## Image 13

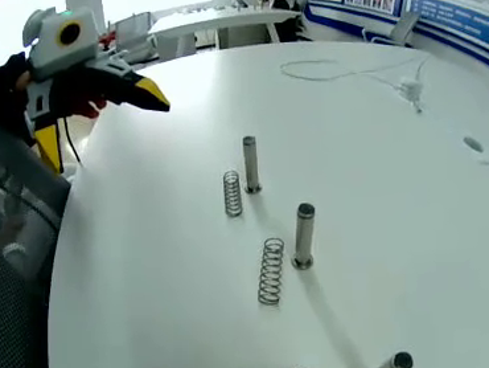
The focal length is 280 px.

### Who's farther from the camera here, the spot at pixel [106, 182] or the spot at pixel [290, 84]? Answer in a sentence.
The spot at pixel [290, 84] is further.

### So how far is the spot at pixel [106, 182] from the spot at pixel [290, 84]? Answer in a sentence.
It's about 366 millimeters.

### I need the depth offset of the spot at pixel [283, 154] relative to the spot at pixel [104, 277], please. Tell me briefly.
Around 104 millimeters deeper.

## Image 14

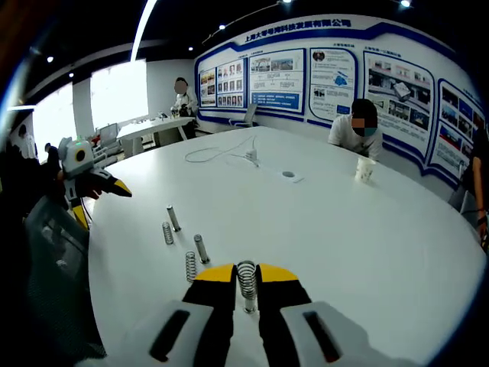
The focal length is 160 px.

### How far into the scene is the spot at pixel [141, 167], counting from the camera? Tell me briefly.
Looks like 577 millimeters.

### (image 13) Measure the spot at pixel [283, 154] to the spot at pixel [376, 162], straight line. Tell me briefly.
Estimated: 110 millimeters.

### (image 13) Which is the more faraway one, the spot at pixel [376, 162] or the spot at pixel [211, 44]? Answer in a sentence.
The spot at pixel [211, 44] sits farther back.

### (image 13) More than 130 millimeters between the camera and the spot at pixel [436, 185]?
yes

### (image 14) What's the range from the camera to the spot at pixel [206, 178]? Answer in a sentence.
It's roughly 482 millimeters from the lens.

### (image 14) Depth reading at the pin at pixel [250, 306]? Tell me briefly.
157 millimeters from the camera.

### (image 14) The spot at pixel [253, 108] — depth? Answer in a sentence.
The spot at pixel [253, 108] sits about 2546 millimeters away.

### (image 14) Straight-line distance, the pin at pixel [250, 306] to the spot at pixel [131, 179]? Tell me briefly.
574 millimeters

